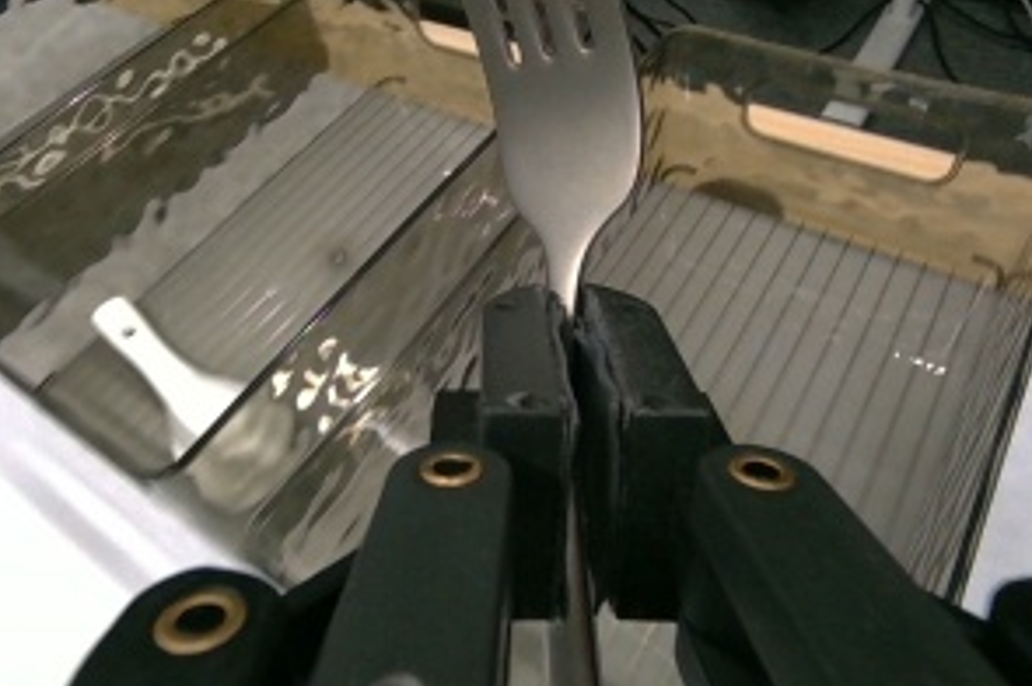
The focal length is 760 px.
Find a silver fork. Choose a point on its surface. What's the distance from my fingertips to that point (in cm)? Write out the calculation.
Where the fingertips would meet: at (545, 348), depth ~ 11.2 cm
Silver fork: at (554, 57), depth ~ 11.8 cm
Forward = object depth - fingertip depth = 11.8 - 11.2 = 0.6 cm
Right of the fingertips ~ 0.2 cm
Down from the fingertips ~ -4.5 cm
Total distance = sqrt(forward**2 + right**2 + down**2) = sqrt(0.6**2 + 0.2**2 + (-4.5)**2) = 4.5 cm
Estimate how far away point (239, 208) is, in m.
0.390
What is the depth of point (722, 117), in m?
0.329
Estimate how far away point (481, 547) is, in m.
0.060
